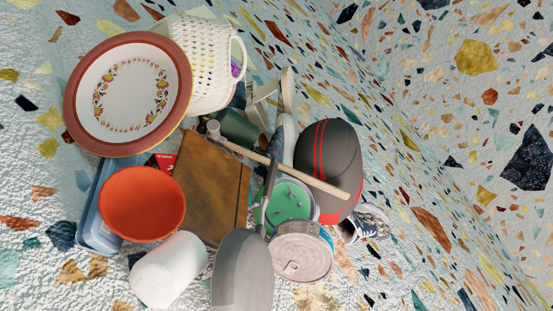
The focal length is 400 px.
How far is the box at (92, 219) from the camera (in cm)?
62.1
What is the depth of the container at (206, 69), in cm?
78.8
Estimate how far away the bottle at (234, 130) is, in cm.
89.1
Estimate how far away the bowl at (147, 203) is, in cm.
58.1
